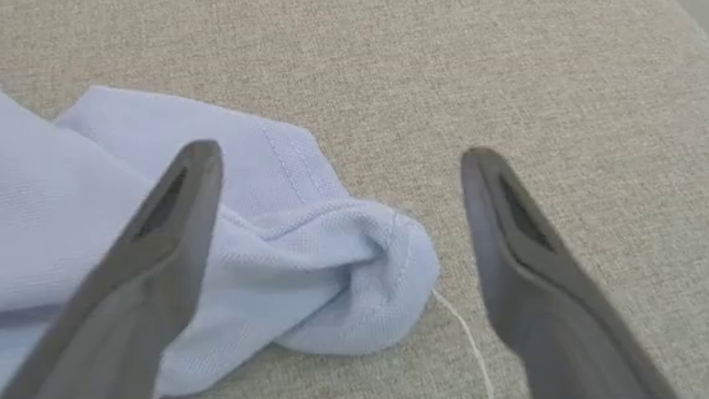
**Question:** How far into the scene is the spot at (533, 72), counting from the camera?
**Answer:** 24.1 centimeters from the camera.

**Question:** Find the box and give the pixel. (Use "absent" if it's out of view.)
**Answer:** absent

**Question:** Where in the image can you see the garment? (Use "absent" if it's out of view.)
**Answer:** (344, 281)

